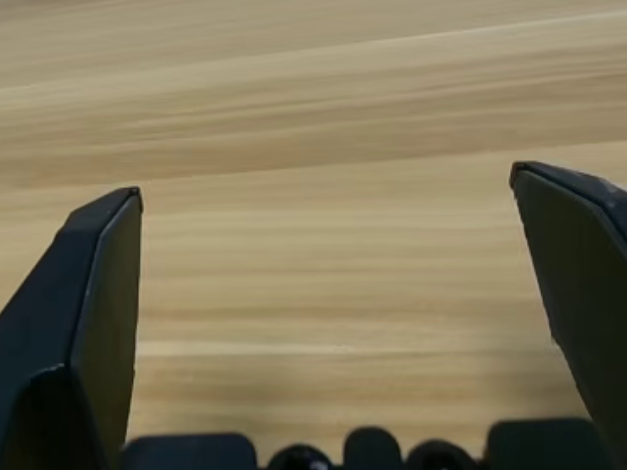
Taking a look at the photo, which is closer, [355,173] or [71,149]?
[355,173]

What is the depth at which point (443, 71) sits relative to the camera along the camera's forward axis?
0.811 feet

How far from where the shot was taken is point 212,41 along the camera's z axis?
0.983ft

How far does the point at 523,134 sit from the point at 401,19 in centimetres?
9.7

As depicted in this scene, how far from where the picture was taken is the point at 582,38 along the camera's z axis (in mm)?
248

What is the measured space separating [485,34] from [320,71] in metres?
0.066

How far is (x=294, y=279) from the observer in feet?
0.600

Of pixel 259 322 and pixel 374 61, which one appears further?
pixel 374 61

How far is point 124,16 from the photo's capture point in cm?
34.2

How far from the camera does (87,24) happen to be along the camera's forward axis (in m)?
0.344

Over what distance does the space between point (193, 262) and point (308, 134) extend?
2.62 inches

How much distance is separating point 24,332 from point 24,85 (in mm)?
258

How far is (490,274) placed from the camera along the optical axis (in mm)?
173

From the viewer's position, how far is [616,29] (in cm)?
24.9

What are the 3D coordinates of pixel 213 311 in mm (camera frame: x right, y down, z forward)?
(-27, 20, 179)

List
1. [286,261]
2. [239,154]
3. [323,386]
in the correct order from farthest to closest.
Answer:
1. [239,154]
2. [286,261]
3. [323,386]

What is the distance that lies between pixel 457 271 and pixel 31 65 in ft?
0.809

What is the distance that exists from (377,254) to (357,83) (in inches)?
3.59

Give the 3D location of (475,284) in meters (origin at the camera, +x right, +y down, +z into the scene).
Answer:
(0.040, 0.012, 0.172)

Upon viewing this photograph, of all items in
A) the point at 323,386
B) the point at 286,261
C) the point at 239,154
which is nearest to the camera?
the point at 323,386

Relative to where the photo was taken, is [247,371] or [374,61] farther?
[374,61]

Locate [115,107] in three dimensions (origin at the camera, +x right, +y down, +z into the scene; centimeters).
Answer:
(-8.3, -5.4, 27.1)

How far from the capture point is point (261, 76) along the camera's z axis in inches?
10.53
